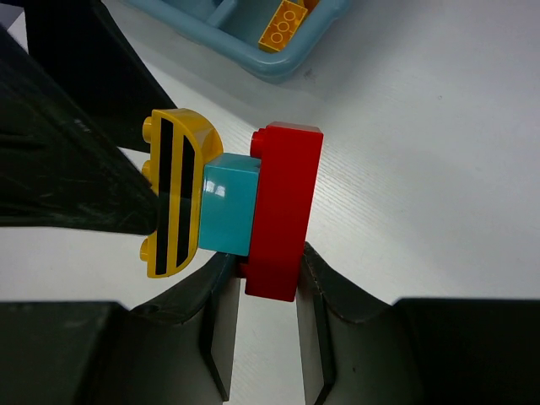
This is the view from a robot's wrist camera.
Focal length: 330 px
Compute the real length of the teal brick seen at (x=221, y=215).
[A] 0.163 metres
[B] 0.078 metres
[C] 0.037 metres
C

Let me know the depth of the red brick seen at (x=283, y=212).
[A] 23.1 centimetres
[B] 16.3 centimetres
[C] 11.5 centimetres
C

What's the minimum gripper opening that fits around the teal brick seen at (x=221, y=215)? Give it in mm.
19 millimetres

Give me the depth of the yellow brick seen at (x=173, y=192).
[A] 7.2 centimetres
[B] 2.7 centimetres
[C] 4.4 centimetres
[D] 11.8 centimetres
D

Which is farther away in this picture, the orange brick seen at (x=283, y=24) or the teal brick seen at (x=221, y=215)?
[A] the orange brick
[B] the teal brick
A

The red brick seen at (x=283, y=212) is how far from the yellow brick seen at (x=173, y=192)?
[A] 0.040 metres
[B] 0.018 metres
A

